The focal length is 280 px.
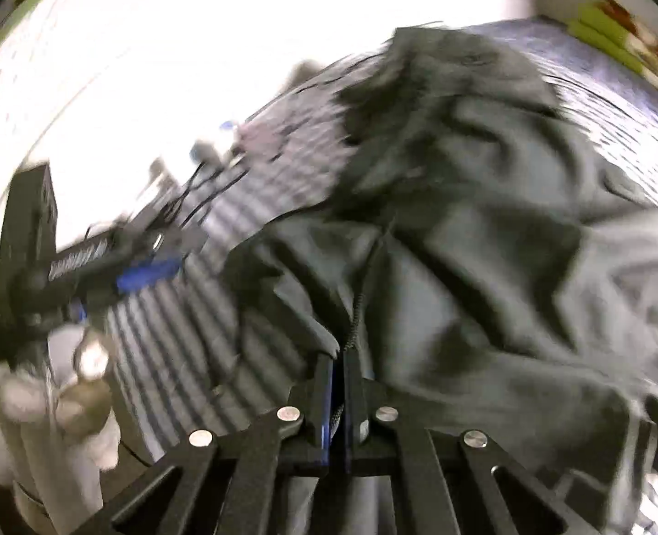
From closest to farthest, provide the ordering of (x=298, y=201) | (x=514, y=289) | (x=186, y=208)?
(x=514, y=289) < (x=298, y=201) < (x=186, y=208)

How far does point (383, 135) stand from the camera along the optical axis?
0.24 metres

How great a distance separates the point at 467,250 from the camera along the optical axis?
0.540 ft

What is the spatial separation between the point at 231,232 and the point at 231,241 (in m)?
0.01

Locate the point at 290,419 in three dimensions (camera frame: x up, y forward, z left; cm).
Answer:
(-4.3, 7.1, 1.1)

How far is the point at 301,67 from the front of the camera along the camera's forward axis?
0.43 m

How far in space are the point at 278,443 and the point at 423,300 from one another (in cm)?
12.1

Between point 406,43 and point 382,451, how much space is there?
427 millimetres

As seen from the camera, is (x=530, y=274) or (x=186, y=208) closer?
(x=530, y=274)

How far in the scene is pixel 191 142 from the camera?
34.4cm

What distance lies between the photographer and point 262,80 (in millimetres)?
399

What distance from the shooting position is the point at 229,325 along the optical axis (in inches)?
8.76

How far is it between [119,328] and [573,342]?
0.43 metres

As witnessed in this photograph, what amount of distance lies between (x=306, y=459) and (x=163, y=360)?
0.735 ft

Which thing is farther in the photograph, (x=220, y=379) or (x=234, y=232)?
(x=234, y=232)

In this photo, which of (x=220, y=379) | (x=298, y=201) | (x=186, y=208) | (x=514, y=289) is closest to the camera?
(x=514, y=289)

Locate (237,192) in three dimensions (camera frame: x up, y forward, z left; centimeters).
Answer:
(8.8, 30.9, 10.6)

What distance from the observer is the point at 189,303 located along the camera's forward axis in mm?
246

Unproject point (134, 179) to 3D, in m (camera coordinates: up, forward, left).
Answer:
(0.143, 0.356, 0.310)

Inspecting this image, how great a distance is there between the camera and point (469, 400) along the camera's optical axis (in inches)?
4.86

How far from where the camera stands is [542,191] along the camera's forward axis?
0.561ft

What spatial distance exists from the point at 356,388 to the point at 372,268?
9.6 cm

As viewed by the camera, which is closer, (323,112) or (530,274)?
(530,274)
